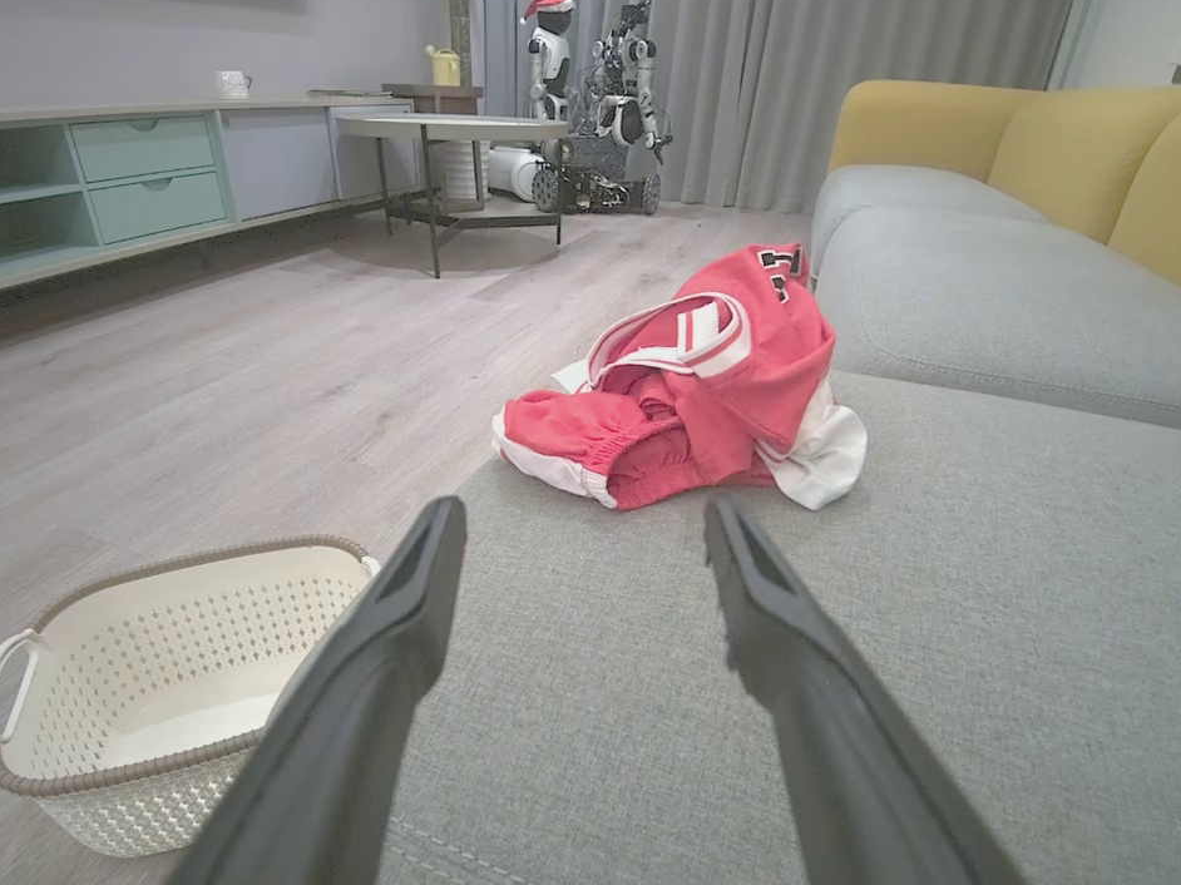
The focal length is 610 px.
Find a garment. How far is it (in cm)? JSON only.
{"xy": [700, 406], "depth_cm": 32.6}
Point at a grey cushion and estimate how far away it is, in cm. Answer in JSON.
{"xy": [978, 303], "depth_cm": 74.3}
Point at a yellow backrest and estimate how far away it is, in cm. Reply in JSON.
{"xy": [1085, 130], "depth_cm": 157.7}
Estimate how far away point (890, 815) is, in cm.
5.3
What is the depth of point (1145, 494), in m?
0.346
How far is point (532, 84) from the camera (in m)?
3.387
